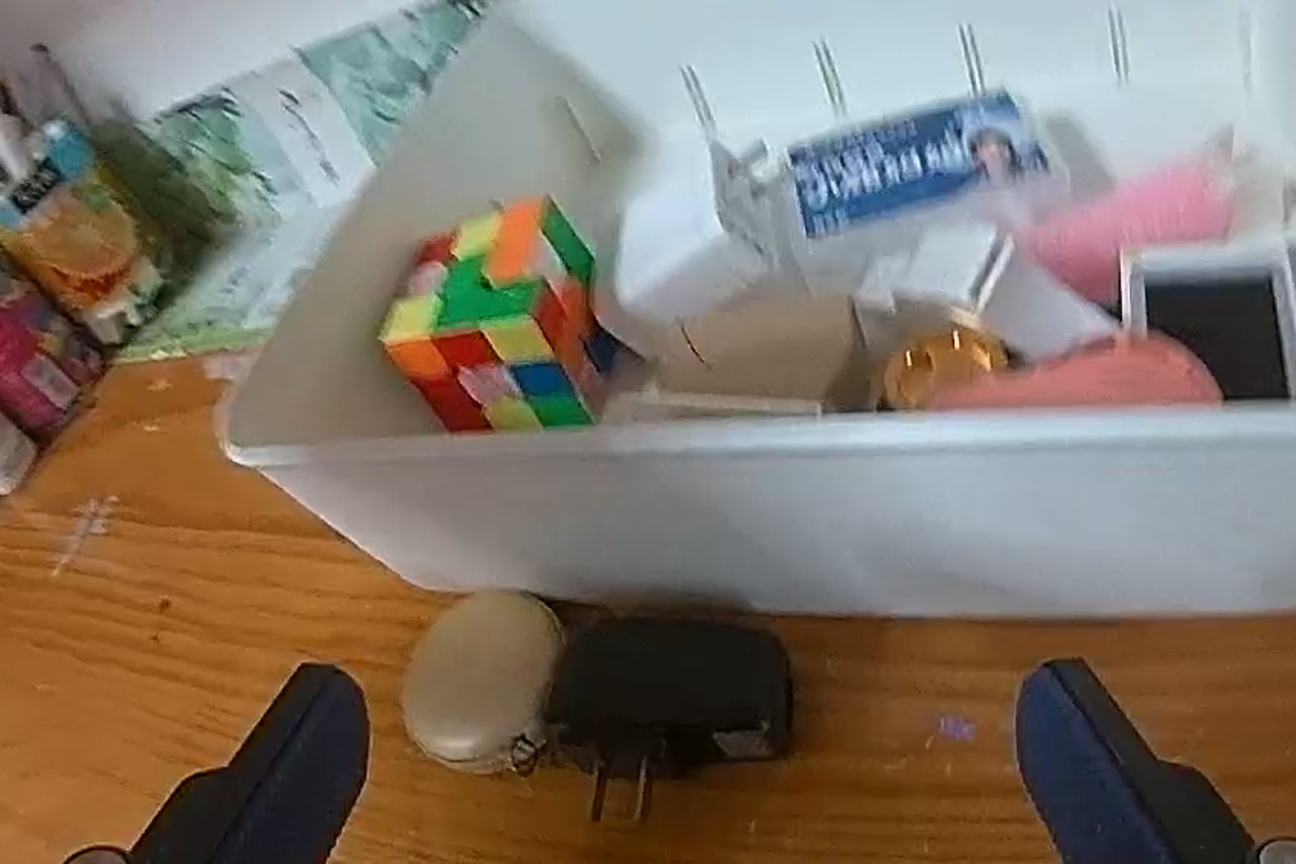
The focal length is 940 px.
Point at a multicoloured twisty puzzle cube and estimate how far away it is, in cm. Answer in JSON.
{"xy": [496, 317], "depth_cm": 27.8}
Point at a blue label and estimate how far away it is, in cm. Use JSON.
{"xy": [912, 165], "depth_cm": 28.8}
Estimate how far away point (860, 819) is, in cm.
20.4
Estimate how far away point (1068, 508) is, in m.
0.169
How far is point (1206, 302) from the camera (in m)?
0.223
